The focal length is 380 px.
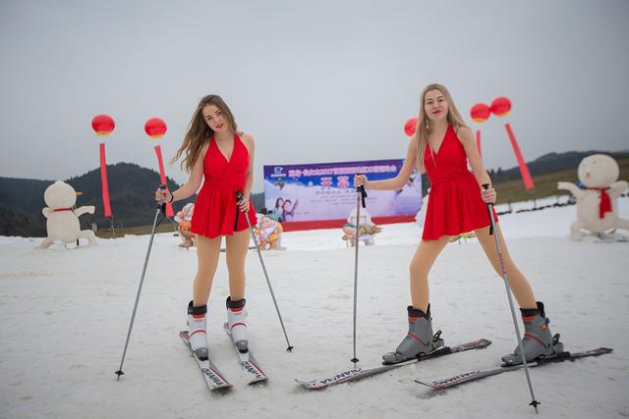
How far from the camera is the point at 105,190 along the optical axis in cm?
914

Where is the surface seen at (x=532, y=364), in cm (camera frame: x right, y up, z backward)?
(125, -89, -220)

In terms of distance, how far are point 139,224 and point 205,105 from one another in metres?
10.6

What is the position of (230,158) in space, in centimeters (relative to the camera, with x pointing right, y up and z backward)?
(-59, 36, -268)

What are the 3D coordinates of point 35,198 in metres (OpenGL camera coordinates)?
(-7.52, 0.29, -10.35)

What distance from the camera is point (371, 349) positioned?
8.52 ft

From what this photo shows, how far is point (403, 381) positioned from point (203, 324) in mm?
1379

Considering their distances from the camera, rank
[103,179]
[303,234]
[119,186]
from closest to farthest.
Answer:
1. [103,179]
2. [119,186]
3. [303,234]

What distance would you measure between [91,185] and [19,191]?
1979mm

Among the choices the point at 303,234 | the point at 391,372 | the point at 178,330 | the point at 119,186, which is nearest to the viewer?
the point at 391,372

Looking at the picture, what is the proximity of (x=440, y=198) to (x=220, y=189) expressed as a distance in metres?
1.46

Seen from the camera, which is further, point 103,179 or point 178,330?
point 103,179

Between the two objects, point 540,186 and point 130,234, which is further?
point 540,186

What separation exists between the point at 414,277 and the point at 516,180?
1572 centimetres

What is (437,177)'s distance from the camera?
2.39 m

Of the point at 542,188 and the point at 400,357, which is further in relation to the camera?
the point at 542,188

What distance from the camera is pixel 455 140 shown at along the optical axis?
237 cm

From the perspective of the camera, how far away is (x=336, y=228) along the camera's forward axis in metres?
15.3

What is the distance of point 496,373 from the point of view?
210cm

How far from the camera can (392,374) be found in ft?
7.14

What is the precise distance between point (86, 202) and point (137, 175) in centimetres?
172

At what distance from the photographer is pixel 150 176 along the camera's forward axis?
1230 cm

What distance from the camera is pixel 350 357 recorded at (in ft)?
8.16
